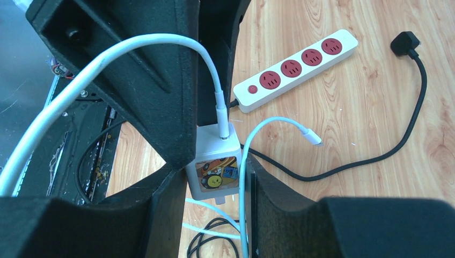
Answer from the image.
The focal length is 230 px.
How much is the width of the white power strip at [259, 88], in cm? 5.1 centimeters wide.
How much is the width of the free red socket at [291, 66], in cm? 3.7 centimeters wide.
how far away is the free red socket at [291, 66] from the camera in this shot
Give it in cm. It's roughly 40.8 centimeters from the lens.
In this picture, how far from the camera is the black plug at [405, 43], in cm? It's about 41.3 centimeters away.
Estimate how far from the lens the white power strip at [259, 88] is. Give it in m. It's about 0.399 meters away.
